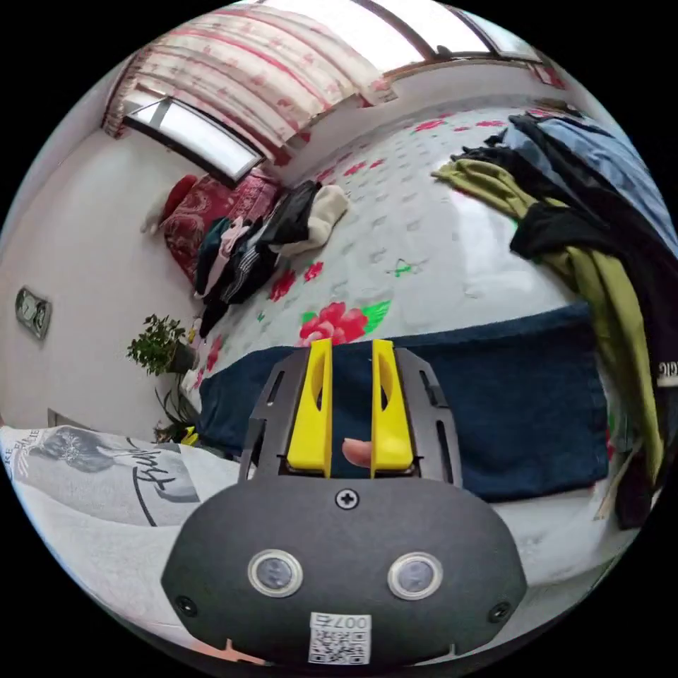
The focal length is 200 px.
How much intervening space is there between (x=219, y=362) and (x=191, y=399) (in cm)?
33.9

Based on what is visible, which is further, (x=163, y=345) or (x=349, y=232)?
(x=163, y=345)

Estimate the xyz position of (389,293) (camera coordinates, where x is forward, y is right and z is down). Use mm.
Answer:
(330, 85, -91)

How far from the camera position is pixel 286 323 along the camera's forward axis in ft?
1.630

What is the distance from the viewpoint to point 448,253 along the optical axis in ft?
0.939

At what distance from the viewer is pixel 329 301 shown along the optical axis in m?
0.422

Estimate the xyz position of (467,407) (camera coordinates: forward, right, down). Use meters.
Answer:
(0.193, 0.144, 0.069)

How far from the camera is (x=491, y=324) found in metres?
0.199

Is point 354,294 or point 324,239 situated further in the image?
point 324,239

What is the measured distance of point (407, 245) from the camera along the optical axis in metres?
0.347

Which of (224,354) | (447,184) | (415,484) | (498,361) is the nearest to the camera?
(415,484)

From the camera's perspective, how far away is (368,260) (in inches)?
15.66

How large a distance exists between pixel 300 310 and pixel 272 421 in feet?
1.418

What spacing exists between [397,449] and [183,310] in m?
1.648

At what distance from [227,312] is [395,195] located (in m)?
0.895

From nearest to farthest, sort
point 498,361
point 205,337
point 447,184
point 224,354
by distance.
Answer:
point 498,361
point 447,184
point 224,354
point 205,337

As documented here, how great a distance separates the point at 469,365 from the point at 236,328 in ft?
2.538

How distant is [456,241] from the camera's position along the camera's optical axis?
28.3 centimetres

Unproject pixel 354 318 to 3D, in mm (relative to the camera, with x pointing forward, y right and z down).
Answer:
(358, 25, -51)

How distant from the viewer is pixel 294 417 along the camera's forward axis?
0.074 metres

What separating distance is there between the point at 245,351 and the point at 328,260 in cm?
37.9

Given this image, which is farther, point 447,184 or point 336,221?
point 336,221

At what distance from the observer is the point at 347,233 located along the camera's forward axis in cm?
49.7
